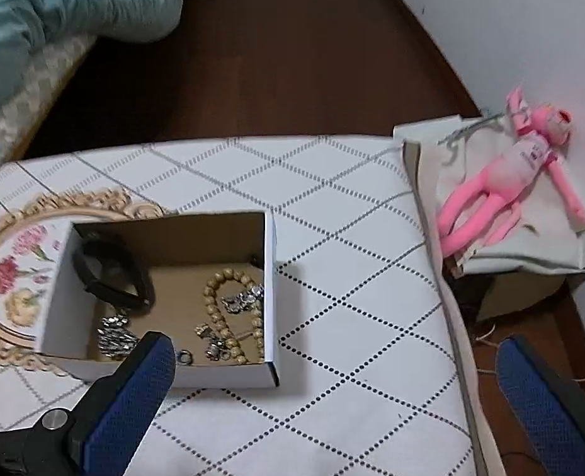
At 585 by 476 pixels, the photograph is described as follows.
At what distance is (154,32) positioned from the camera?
108.5 cm

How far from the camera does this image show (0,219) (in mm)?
391

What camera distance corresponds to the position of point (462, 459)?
9.68 inches

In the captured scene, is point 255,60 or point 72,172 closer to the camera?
point 72,172

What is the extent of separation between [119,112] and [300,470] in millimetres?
1275

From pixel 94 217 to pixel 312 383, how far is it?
11.23 inches

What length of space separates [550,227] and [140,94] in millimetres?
1323

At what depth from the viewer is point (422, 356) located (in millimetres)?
294

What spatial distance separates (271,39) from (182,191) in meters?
1.299

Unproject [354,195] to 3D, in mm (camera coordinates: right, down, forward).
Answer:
(63, -44, 393)

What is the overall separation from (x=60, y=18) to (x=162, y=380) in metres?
0.828

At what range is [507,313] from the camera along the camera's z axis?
75.0 centimetres

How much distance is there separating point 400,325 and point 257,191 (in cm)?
19.6

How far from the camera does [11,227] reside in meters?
0.384

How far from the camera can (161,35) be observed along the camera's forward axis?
1201mm

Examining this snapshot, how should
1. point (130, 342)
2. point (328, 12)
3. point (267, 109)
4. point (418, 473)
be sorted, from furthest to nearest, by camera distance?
point (328, 12)
point (267, 109)
point (130, 342)
point (418, 473)

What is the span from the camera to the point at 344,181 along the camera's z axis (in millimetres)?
404

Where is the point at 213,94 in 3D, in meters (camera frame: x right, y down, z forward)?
(-0.276, -0.477, 1.232)

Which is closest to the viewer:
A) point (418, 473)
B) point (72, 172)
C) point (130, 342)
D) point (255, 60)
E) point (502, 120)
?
point (418, 473)

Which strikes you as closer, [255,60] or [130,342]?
[130,342]

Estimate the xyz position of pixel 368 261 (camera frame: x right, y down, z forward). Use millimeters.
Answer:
(69, 21, 349)

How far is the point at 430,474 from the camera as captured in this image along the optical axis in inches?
9.44

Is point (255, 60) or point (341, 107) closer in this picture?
point (341, 107)
